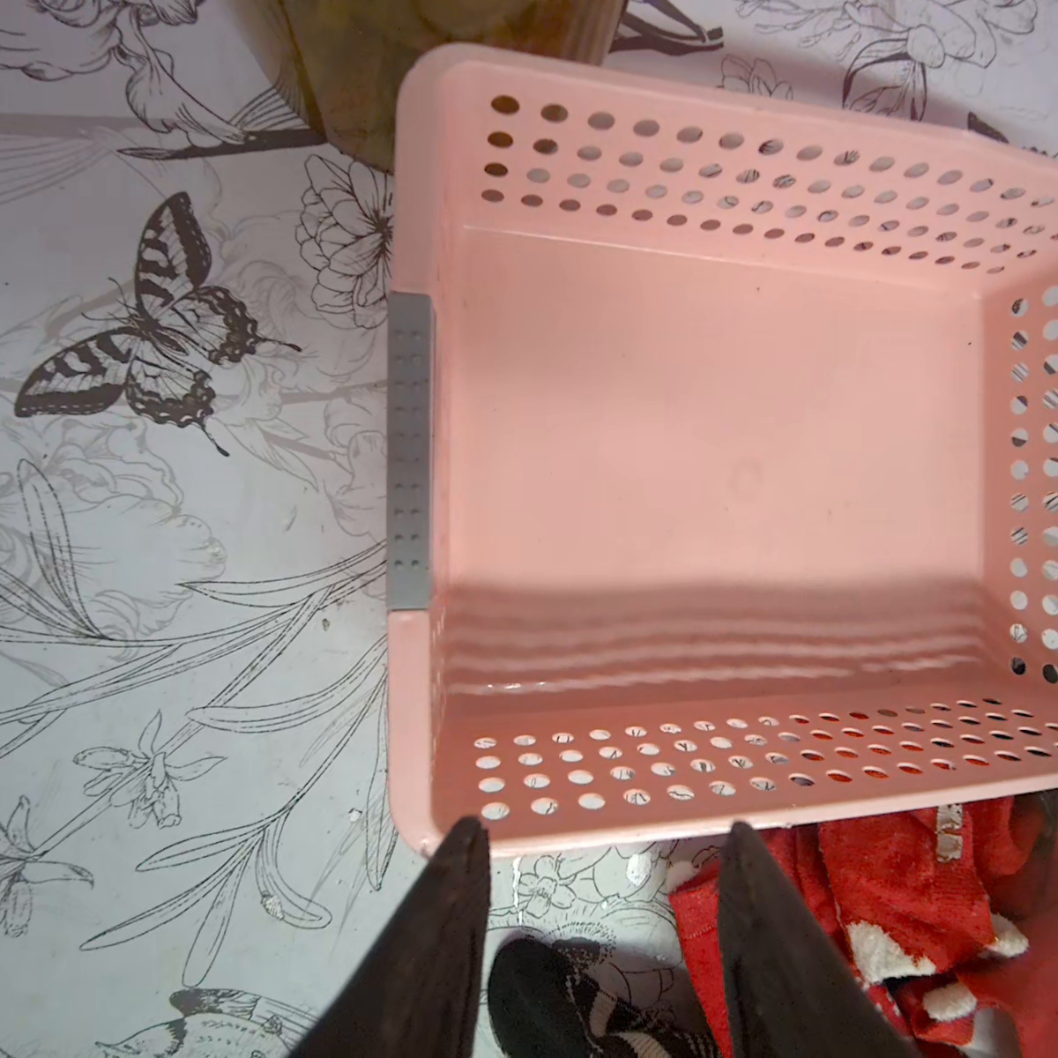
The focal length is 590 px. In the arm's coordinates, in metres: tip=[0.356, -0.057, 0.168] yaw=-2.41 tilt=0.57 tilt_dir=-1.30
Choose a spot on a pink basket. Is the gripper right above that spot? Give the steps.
Pink basket: pixel (756, 324)
Where the gripper would land: (505, 664)
Gap right in the image: about 0.114 m
Gap up in the image: about 0.139 m
Image right, in the arm's axes = (cos(yaw), sin(yaw)) = (cos(-2.41), sin(-2.41)) = (-0.744, -0.668)
Image up, in the arm's axes = (-sin(yaw), cos(yaw)) = (0.668, -0.744)
Move = gap right * image right + gap up * image up = 0.114 * (-0.744, -0.668) + 0.139 * (0.668, -0.744) = (0.008, -0.180) m
New position = tip + move = (0.356, -0.057) + (0.008, -0.180) = (0.364, -0.237) m
Distance to move = sqrt(0.008^2 + (-0.180)^2) = 0.180 m
Lined up (within 0.02 m)? 0.180 >= 0.02, so no
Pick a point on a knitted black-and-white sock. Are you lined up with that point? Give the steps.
Knitted black-and-white sock: pixel (556, 1016)
Where the gripper would land: (505, 664)
Gap right in the image: about 0.018 m
Gap up in the image: about -0.125 m
Image right, in the arm's axes = (cos(yaw), sin(yaw)) = (cos(-2.41), sin(-2.41)) = (-0.744, -0.668)
Image up, in the arm's axes = (-sin(yaw), cos(yaw)) = (0.668, -0.744)
Move = gap right * image right + gap up * image up = 0.018 * (-0.744, -0.668) + (-0.125) * (0.668, -0.744) = (-0.097, 0.081) m
New position = tip + move = (0.356, -0.057) + (-0.097, 0.081) = (0.259, 0.024) m
Distance to move = sqrt((-0.097)^2 + 0.081^2) = 0.126 m
Lined up (within 0.02 m)? 0.126 >= 0.02, so no
